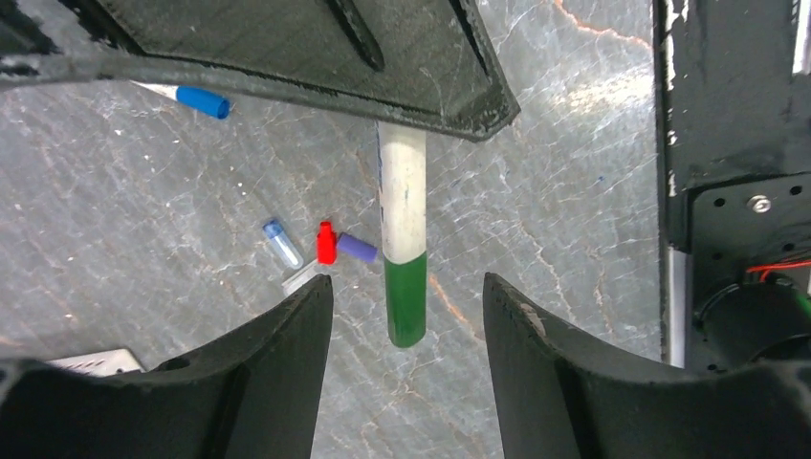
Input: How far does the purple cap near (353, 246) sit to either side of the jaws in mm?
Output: left: 42
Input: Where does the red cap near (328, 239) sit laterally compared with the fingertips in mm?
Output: left: 61
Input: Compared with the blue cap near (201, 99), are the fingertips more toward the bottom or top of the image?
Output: bottom
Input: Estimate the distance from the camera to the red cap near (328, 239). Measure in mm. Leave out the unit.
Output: 318
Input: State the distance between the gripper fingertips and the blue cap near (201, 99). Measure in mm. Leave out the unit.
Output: 218
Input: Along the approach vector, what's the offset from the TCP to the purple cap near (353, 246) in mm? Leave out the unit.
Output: 112
